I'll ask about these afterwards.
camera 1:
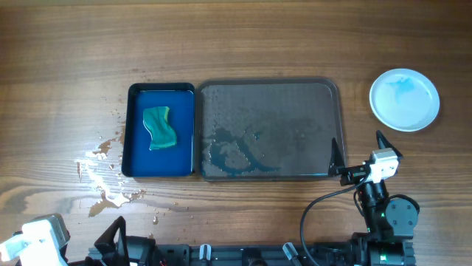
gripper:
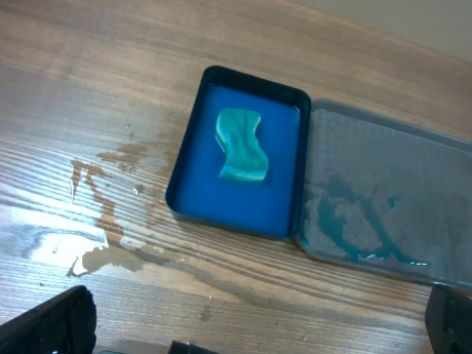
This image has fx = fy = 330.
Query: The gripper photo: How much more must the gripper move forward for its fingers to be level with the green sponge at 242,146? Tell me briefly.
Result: About 40.3 cm along the axis.
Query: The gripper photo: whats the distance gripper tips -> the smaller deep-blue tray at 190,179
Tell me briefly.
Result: It's 40.5 cm.
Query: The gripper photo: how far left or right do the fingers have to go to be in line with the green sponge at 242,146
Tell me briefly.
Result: Something like 2.8 cm to the left.
